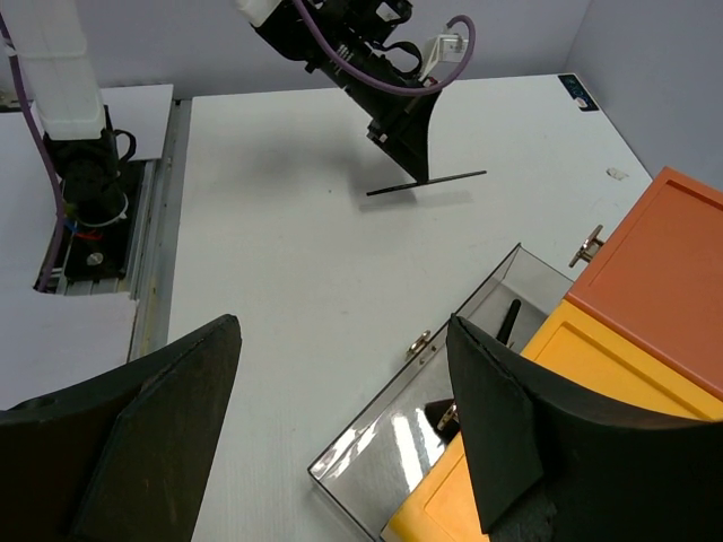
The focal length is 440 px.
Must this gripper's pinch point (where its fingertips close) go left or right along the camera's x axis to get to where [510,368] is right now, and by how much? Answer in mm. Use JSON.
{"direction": "right", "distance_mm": 39}

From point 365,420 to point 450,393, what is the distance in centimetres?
9.5

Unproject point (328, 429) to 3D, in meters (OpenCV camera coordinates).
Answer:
(-0.034, 0.154, 0.448)

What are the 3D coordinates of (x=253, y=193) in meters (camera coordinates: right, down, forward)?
(-0.154, -0.119, 0.628)

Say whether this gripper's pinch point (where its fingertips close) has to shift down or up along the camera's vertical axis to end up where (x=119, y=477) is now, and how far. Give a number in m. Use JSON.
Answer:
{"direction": "down", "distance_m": 0.018}

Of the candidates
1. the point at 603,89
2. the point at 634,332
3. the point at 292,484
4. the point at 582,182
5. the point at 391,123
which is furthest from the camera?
the point at 603,89

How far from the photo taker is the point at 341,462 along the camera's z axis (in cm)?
42.9

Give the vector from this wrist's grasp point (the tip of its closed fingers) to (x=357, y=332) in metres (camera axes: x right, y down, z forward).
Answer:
(0.001, 0.047, 0.360)

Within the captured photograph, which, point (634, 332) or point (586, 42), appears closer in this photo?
point (634, 332)

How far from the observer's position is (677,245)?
11.51 inches

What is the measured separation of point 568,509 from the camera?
0.221ft

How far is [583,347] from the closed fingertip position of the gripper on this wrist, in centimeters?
16.9

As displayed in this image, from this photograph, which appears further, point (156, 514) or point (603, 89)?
point (603, 89)

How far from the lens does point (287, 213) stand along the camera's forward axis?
0.608 meters

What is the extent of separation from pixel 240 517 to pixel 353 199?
41.2 cm

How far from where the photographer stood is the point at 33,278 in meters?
0.535

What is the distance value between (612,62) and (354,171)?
477 millimetres

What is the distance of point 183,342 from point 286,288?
0.430 metres

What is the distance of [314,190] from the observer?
2.082 feet

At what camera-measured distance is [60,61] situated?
1.347 ft

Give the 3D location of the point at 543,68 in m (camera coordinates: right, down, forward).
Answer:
(0.353, -0.406, 0.851)

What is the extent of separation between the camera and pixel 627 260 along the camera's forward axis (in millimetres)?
284

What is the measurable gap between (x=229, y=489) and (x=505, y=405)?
15.57 inches

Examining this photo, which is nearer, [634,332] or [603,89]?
[634,332]

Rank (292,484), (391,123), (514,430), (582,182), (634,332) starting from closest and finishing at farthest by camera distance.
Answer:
(514,430) → (634,332) → (292,484) → (391,123) → (582,182)

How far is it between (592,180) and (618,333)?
48.8 cm

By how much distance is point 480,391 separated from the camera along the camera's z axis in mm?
111
